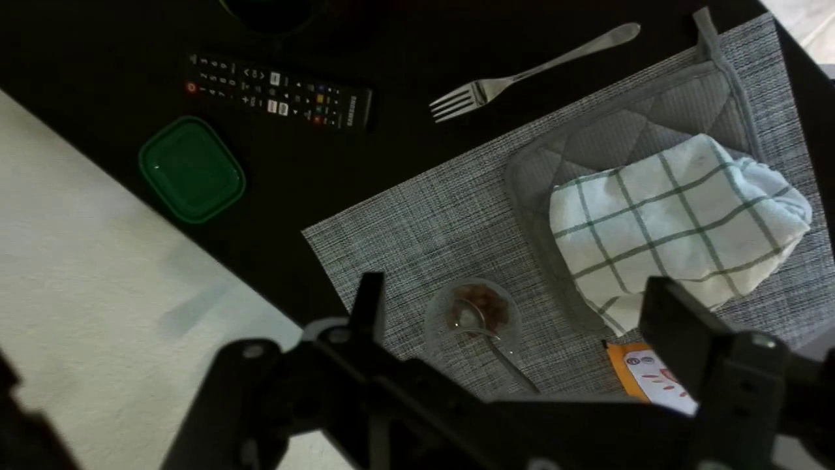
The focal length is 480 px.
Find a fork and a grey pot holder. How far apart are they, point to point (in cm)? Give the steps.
Fork: at (496, 85), depth ≈ 41.5 cm
Grey pot holder: at (678, 104), depth ≈ 39.8 cm
Offset across the image ≈ 15.0 cm
Depth offset = 41.5 − 39.8 = 1.7 cm
Straight-line distance = √(offset across the image² + depth offset²) = √(15.0² + 1.7²) = 15.1 cm
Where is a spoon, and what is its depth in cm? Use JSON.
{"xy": [504, 361], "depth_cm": 50.6}
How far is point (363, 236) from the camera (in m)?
0.480
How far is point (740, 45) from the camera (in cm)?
38.6
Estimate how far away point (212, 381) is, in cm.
9.7
